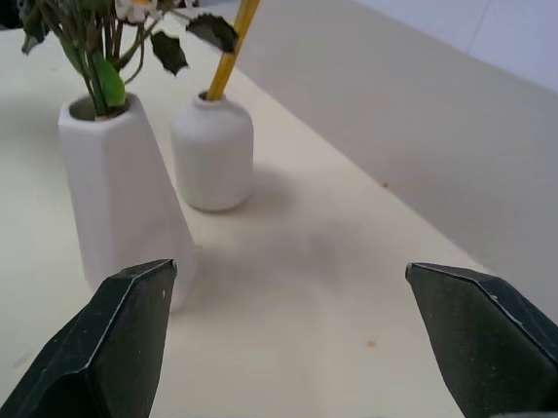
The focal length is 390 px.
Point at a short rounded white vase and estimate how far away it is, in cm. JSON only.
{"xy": [211, 131], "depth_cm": 30.0}
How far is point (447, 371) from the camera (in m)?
0.085
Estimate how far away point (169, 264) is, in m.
0.101
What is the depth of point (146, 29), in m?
0.176
